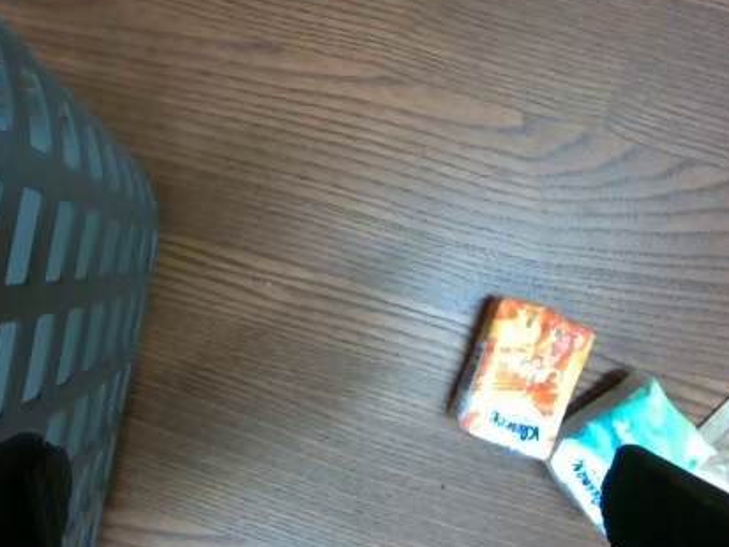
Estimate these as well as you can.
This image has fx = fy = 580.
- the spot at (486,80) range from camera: 33.8 cm.
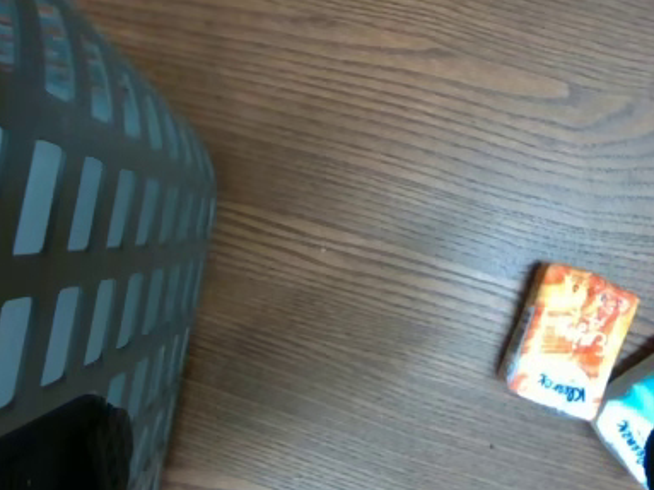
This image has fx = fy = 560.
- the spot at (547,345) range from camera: 29.6 cm.
